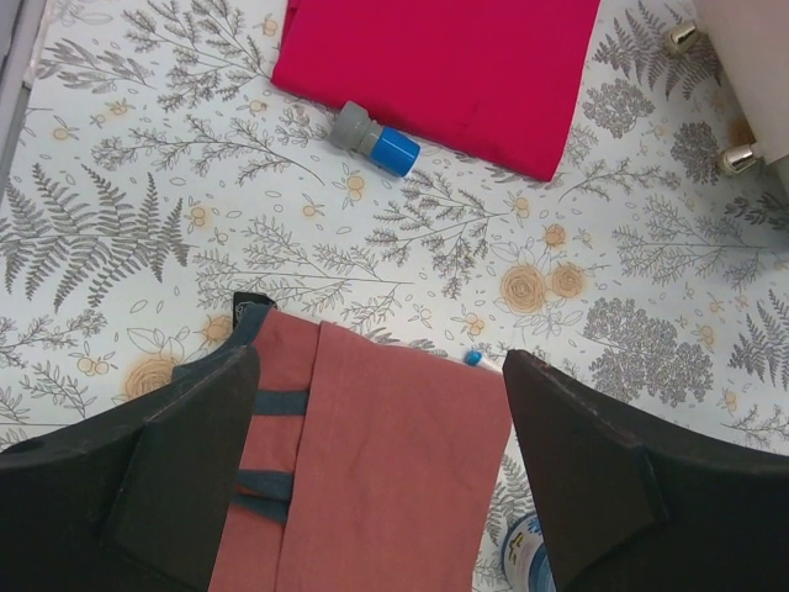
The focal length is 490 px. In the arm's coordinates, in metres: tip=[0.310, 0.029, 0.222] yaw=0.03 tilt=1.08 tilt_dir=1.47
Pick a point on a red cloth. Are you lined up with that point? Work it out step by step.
Red cloth: at (477, 77)
Spot straight below the gripper: (319, 375)
Gap right in the picture ≈ 0.118 m
Gap up in the picture ≈ 0.239 m
Picture right, in the arm's axes = (cos(yaw), sin(yaw)) = (cos(0.03), sin(0.03)) = (1.000, 0.030)
Picture up, in the arm's axes = (-sin(yaw), cos(yaw)) = (-0.030, 1.000)
Move = gap right · picture right + gap up · picture up = 0.118 · (1.000, 0.030) + 0.239 · (-0.030, 1.000) = (0.111, 0.243) m
New position = tip + move = (0.310, 0.029) + (0.111, 0.243) = (0.421, 0.272) m
Distance to move = √(0.111² + 0.243²) = 0.267 m
Lined up (within 0.02 m)? 0.267 ≥ 0.02, so no
